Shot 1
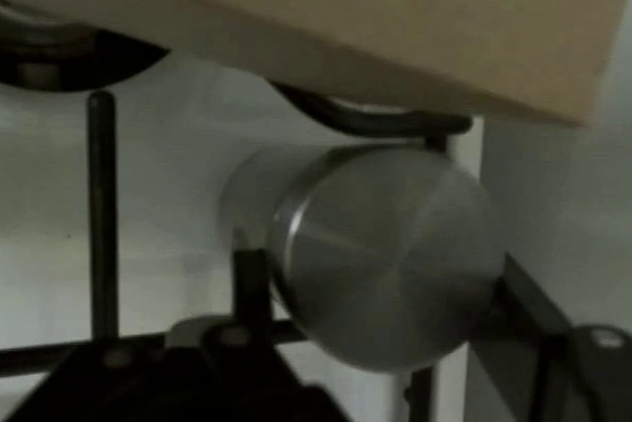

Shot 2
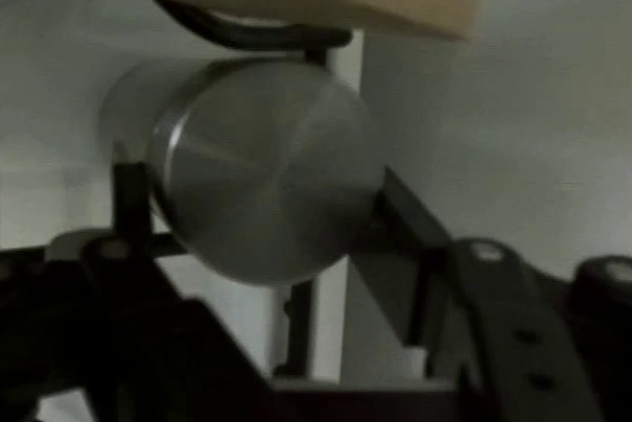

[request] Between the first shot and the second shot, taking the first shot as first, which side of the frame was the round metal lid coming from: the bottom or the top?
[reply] The bottom.
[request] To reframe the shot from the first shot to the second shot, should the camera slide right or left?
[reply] Right.
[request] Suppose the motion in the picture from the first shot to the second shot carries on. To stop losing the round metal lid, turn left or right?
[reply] Left.
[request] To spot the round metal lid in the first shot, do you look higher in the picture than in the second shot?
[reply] No.
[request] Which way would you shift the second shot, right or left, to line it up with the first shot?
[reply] Right.
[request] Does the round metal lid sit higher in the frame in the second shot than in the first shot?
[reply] Yes.
